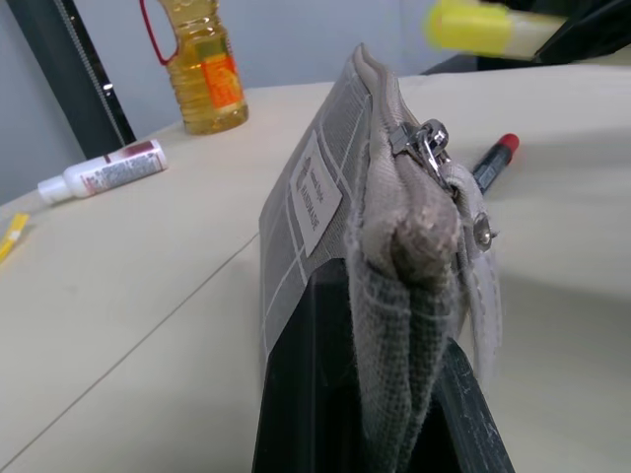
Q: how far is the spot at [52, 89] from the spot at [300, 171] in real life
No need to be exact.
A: approx. 95 cm
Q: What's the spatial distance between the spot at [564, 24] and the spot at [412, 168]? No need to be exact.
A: approx. 13 cm
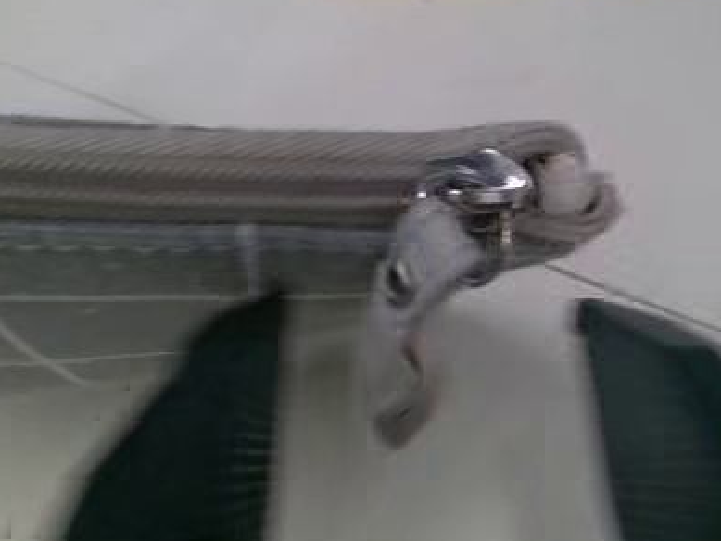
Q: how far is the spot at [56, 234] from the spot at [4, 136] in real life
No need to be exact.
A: approx. 1 cm
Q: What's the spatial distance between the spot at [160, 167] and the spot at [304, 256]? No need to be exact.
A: approx. 2 cm
